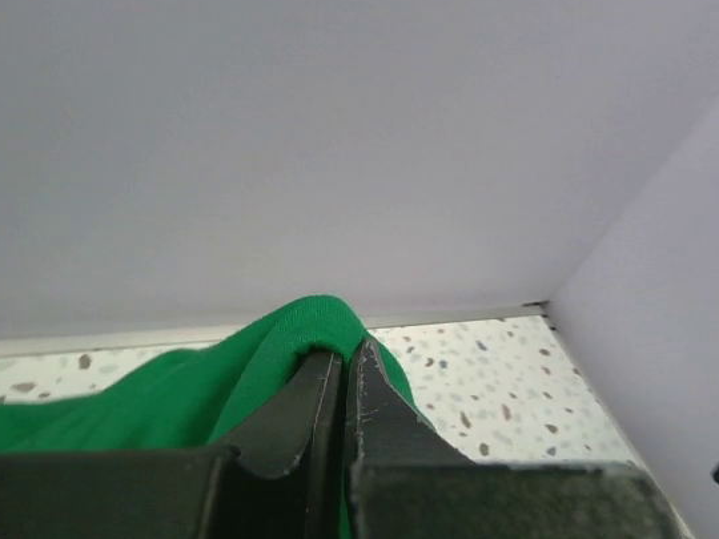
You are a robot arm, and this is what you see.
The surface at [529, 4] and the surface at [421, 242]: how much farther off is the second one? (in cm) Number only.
21.9
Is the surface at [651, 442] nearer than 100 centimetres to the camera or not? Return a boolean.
True
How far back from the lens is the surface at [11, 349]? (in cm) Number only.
56.0
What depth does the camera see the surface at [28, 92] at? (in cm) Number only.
41.1
